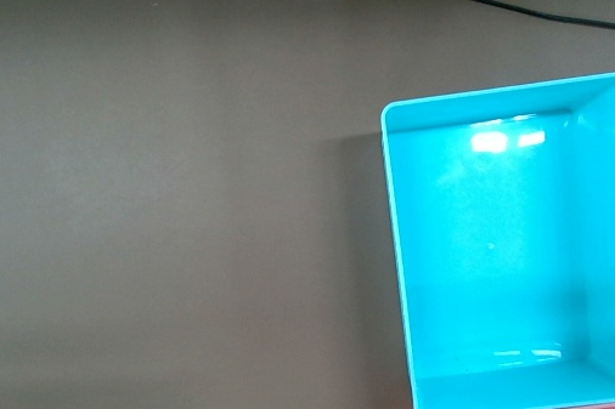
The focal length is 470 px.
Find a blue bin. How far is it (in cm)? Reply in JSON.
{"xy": [515, 181], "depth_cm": 54.1}
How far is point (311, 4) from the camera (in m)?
0.527
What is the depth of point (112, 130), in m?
0.545
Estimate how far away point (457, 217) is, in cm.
54.7
